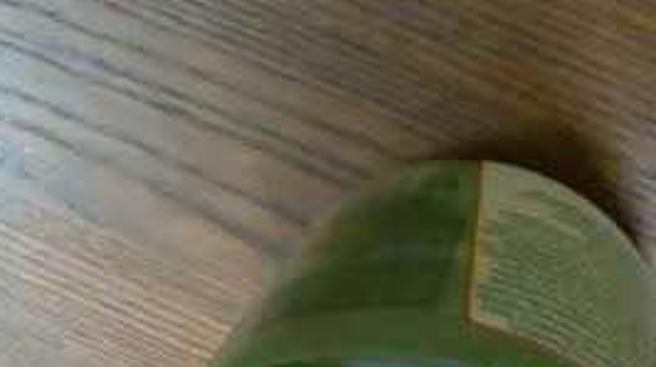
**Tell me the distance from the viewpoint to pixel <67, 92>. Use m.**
Roughly 0.152 m.

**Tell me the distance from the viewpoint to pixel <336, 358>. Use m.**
Roughly 0.083 m.

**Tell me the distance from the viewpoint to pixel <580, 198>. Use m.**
Roughly 0.124 m.

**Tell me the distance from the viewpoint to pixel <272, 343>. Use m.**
Roughly 0.090 m.

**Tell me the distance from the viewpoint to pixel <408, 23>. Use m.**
Roughly 0.127 m.

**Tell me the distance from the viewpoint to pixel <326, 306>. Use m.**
Roughly 0.093 m.

